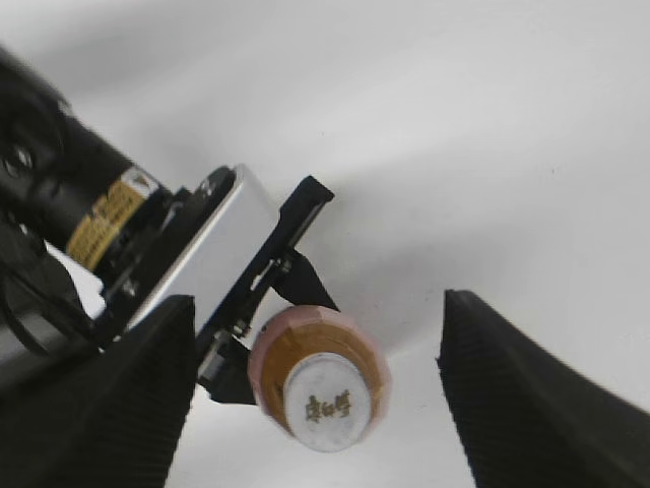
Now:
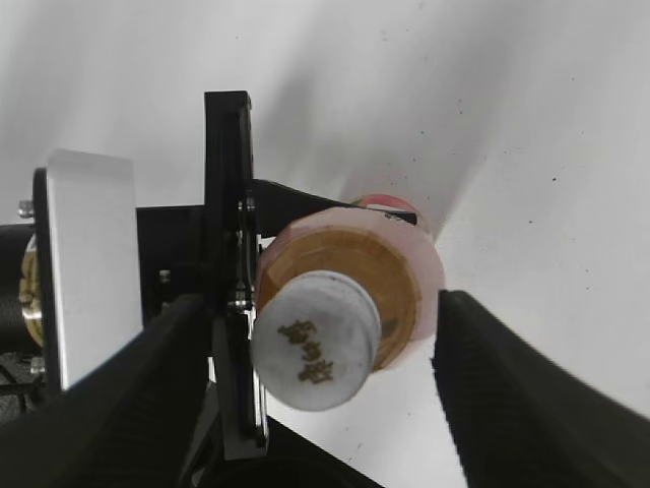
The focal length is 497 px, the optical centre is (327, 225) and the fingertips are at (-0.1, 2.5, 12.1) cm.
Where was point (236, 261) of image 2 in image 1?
[246, 299]
